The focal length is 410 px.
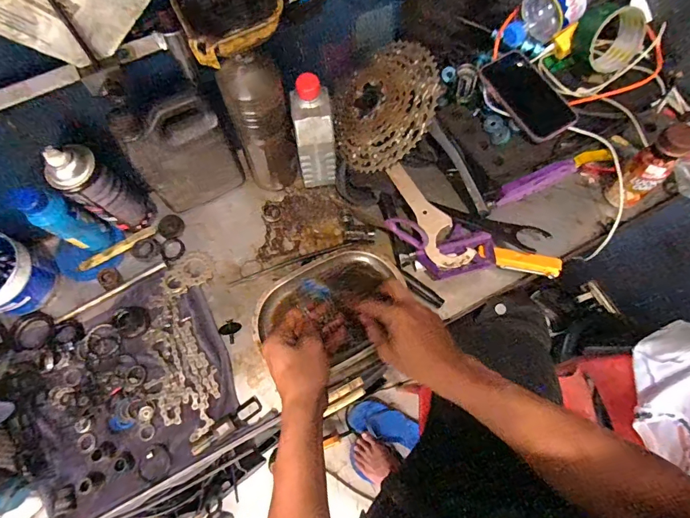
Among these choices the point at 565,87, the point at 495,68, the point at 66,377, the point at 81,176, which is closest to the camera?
the point at 81,176

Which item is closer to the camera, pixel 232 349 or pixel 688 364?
pixel 232 349

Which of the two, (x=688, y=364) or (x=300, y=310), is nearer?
(x=300, y=310)

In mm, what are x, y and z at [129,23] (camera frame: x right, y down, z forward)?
(-226, -247, 427)

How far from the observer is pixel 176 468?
0.532 metres

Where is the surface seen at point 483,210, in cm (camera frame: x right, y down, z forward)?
(20.8, -7.2, 61.0)

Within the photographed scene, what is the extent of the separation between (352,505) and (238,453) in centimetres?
64.5

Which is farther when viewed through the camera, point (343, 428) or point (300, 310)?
point (343, 428)

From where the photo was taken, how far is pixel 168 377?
0.558m

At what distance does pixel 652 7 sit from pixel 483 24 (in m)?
0.278

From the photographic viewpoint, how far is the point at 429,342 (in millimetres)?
451

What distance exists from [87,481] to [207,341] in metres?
0.219

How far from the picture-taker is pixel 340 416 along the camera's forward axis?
52.04 inches

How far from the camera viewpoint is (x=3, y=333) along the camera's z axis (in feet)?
1.947

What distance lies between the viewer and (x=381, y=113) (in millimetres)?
593

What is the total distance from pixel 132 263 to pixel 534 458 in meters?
0.596

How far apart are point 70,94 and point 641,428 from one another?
106.7cm

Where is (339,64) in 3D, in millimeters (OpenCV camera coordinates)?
(-9, -309, 648)

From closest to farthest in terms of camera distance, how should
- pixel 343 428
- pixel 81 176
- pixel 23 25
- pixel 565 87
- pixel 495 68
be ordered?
pixel 23 25, pixel 81 176, pixel 565 87, pixel 495 68, pixel 343 428

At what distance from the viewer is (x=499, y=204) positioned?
1.962 ft

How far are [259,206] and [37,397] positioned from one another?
40.7 centimetres

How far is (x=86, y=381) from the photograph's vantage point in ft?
1.873

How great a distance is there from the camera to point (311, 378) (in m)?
0.437
